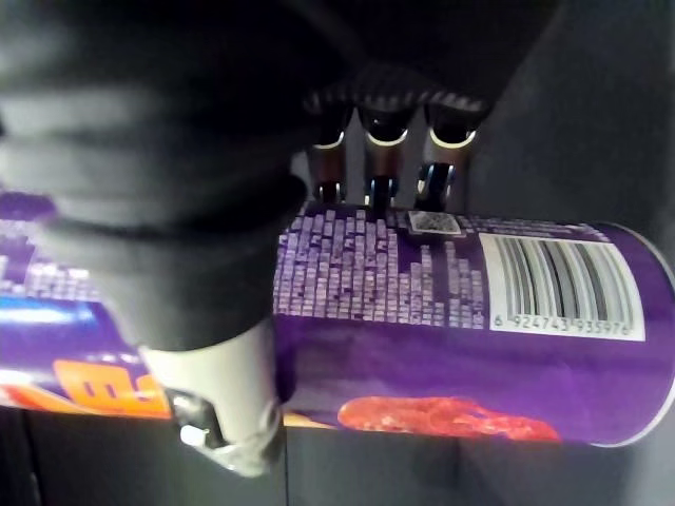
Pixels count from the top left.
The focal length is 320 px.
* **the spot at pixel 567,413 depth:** 4in.
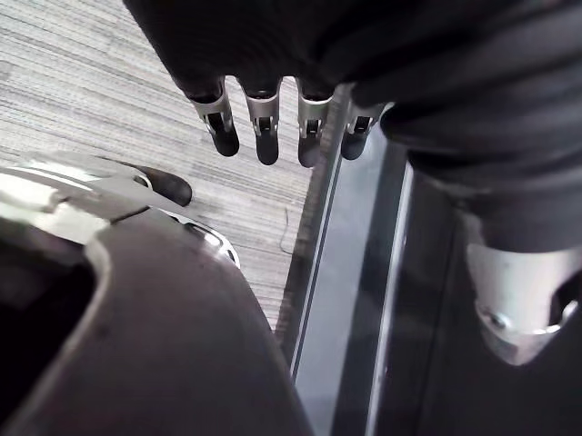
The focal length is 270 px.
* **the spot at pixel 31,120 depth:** 18in.
